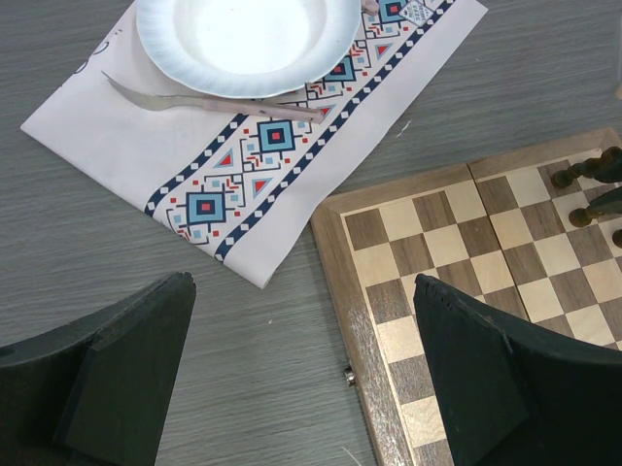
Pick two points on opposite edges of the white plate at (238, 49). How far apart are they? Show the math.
Actual size ≈ 18.1 cm
Opposite edges: (145, 49), (348, 49)
Apparent size = 348 - 145 = 203 px
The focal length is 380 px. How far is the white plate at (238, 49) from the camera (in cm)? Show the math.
Depth = focal length × actual size / apparent size = 380 × 18.1 / 203 = 33.9 cm
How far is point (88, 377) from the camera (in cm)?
7.8
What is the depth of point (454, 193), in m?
0.323
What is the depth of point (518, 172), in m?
0.328
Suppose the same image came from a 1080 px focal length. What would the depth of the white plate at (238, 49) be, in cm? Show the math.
Depth = focal length × actual size / apparent size = 1080 × 18.1 / 203 = 96.3 cm
